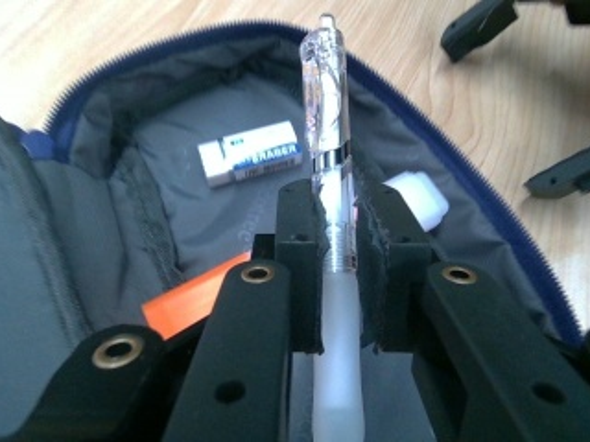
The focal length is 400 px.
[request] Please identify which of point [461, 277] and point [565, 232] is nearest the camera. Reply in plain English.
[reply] Point [461, 277], I think.
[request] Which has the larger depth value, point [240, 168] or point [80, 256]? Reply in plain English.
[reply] Point [240, 168] is more distant.
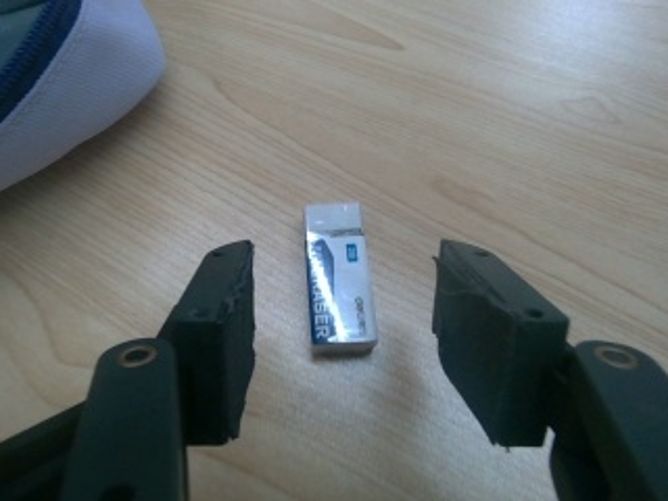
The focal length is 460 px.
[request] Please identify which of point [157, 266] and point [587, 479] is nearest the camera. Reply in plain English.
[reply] Point [587, 479], I think.
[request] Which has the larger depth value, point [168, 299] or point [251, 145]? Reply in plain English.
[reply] Point [251, 145] is more distant.
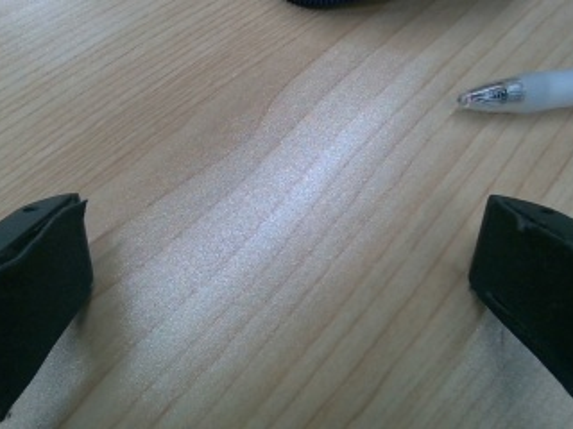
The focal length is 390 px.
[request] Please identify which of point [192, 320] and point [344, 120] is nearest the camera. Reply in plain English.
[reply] Point [192, 320], I think.
